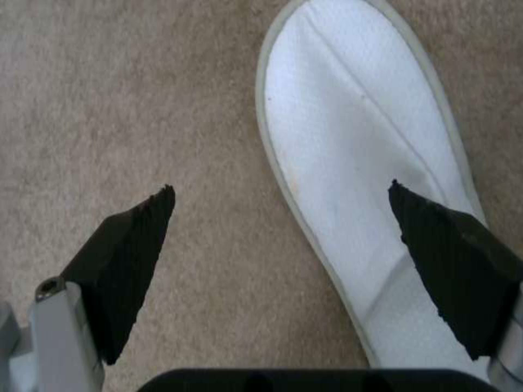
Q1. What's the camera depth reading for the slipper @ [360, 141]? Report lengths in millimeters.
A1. 165 mm

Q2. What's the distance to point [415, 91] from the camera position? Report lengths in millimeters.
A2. 166 mm

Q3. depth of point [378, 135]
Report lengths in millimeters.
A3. 160 mm

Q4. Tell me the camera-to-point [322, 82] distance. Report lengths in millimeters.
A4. 170 mm

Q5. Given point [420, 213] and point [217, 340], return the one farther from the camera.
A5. point [217, 340]

